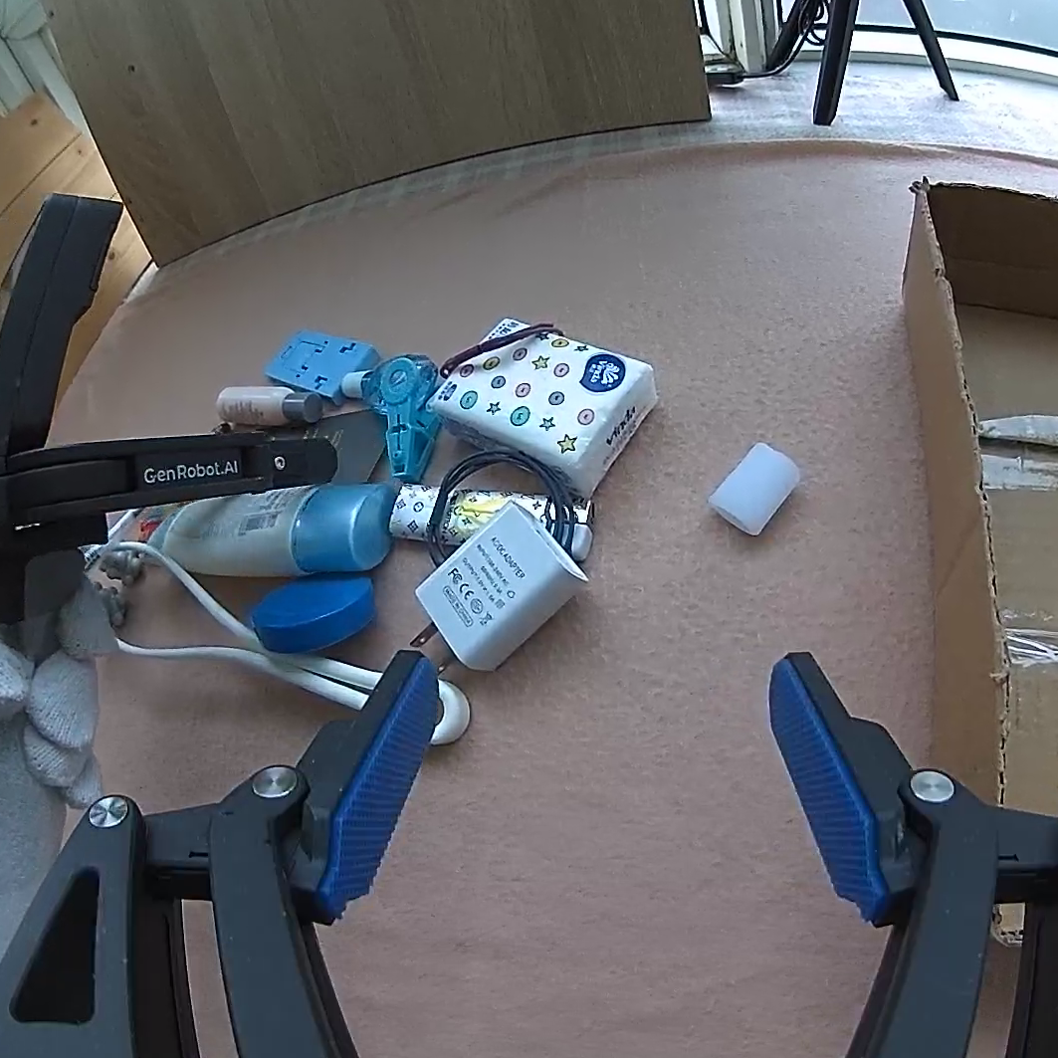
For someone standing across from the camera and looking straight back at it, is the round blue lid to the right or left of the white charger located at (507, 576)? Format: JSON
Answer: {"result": "right"}
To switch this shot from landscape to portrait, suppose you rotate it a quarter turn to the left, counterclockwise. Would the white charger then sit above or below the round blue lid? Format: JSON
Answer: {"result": "above"}
